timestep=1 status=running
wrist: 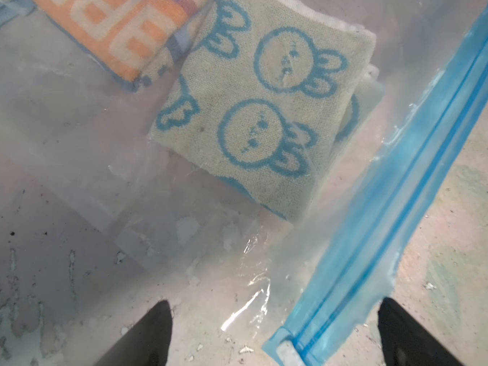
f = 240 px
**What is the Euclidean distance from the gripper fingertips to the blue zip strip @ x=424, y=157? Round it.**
7 inches

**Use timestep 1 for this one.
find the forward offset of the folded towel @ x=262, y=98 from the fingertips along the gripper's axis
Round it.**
5 inches

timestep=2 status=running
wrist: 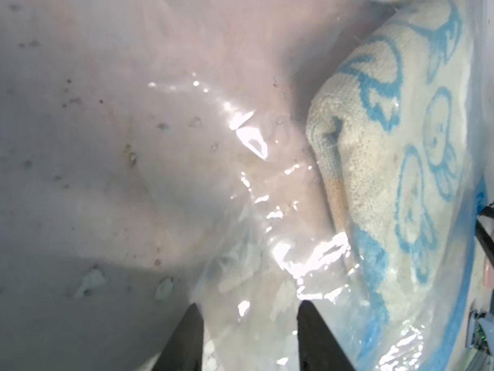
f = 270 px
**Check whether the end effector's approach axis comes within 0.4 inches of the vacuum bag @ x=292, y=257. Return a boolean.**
False

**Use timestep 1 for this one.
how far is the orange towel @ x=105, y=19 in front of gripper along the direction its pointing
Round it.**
6 inches

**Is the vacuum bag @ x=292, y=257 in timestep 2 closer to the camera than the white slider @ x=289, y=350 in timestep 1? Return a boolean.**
True

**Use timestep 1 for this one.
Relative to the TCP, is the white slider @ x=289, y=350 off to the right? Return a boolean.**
True

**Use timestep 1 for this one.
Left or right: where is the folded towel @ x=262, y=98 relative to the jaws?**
Left

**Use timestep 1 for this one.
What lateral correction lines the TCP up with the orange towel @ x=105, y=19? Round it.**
5 inches left

